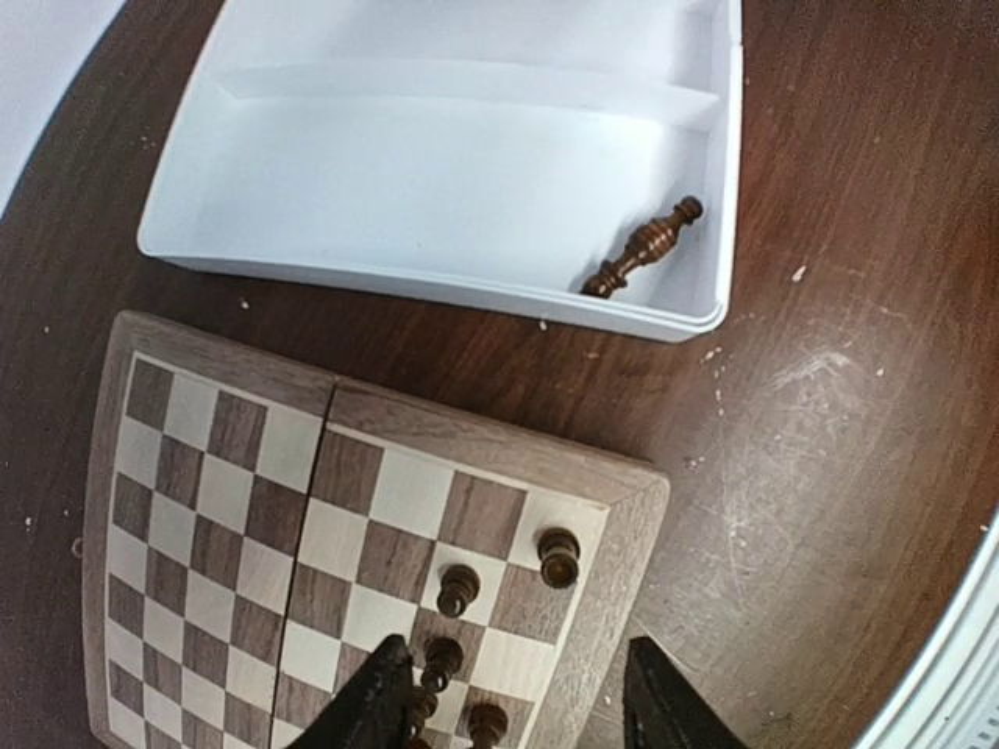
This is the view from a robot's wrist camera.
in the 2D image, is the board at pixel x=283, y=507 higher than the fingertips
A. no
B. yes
B
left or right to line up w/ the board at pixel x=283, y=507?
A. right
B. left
B
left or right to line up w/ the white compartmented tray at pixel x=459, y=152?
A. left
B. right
A
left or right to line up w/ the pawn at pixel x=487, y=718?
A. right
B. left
B
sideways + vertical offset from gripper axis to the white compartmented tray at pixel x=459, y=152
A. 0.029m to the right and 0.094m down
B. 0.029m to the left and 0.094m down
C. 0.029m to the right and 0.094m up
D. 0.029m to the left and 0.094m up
D
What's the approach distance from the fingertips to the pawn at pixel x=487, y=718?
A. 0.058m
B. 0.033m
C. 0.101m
A
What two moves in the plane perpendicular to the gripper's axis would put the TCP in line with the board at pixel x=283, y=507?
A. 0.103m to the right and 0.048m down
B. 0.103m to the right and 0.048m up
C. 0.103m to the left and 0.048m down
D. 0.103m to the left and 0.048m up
C
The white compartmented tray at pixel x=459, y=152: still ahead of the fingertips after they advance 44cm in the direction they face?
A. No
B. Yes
A
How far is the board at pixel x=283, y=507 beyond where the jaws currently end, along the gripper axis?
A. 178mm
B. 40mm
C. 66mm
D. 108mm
D
